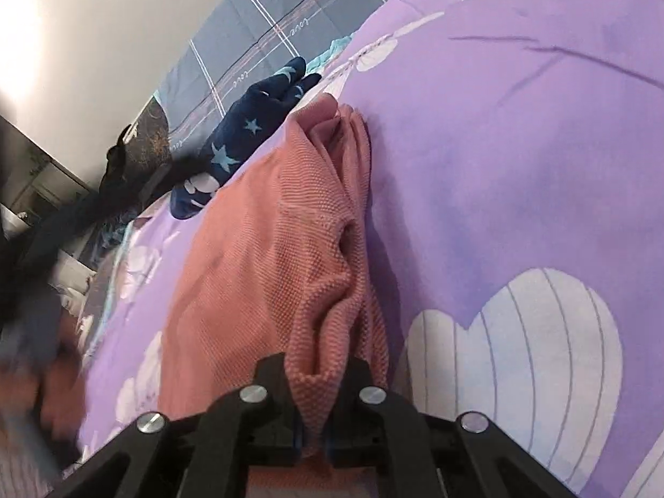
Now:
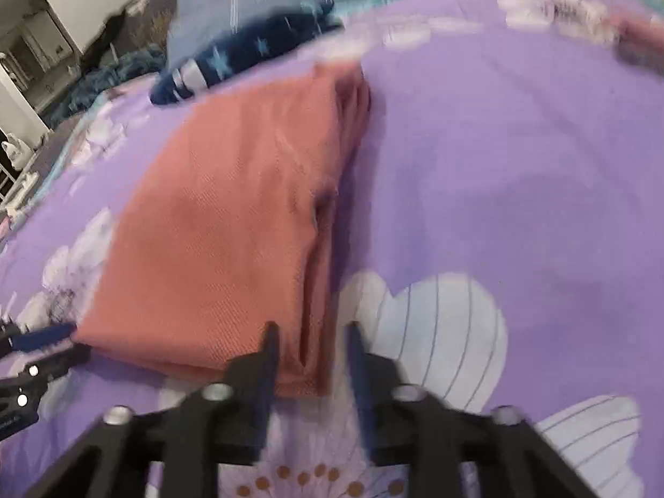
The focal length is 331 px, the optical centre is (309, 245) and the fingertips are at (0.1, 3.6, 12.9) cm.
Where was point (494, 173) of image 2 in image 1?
[520, 141]
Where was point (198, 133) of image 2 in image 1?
[215, 227]
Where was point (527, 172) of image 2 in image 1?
[553, 122]
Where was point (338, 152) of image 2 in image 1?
[343, 186]
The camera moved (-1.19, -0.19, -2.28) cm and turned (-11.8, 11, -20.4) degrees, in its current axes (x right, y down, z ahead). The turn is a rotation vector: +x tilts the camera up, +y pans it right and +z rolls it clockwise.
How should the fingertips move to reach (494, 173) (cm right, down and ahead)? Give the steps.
Same point in image 1: (520, 141)
Lens distortion: too large to triangulate
Depth ≈ 14.0 cm
Right of the camera ≈ 9.0 cm
Down from the camera ≈ -3.5 cm
Offset = (right, down, depth) - fingertips = (9.0, -3.5, 14.0) - (0.1, 3.6, 12.9) = (8.9, -7.1, 1.1) cm
Would the fingertips close on that exact spot? no
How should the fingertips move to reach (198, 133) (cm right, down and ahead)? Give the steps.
Same point in image 1: (215, 227)
Lens distortion: too large to triangulate
Depth ≈ 26.2 cm
Right of the camera ≈ -9.6 cm
Down from the camera ≈ -9.6 cm
Offset = (right, down, depth) - fingertips = (-9.6, -9.6, 26.2) - (0.1, 3.6, 12.9) = (-9.7, -13.2, 13.3) cm
Would the fingertips close on that exact spot? no
